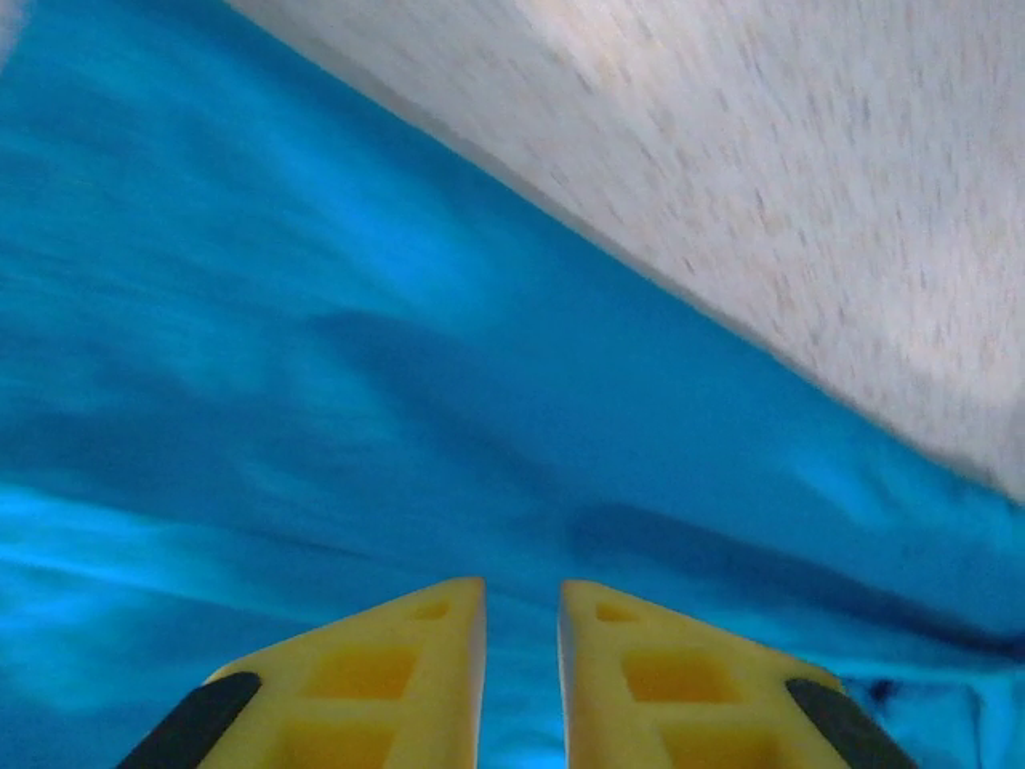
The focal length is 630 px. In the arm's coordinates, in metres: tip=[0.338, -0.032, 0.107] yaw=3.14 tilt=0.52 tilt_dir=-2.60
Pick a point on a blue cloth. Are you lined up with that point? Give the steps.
Blue cloth: at (317, 377)
Where the gripper would land: (378, 446)
Error right in the image ≈ -0.014 m
Error up in the image ≈ 0.021 m
Image right, in the arm's axes = (cos(yaw), sin(yaw)) = (cos(3.14), sin(3.14)) = (-1.000, 0.002)
Image up, in the arm's axes = (-sin(yaw), cos(yaw)) = (-0.002, -1.000)
Move = error right · image right + error up · image up = -0.014 · (-1.000, 0.002) + 0.021 · (-0.002, -1.000) = (0.014, -0.021) m
Goal = tip + move = (0.338, -0.032) + (0.014, -0.021) = (0.352, -0.053) m
Distance to move = √(0.014² + (-0.021)²) = 0.025 m
Lined up (within 0.02 m)? 0.025 ≥ 0.02, so no
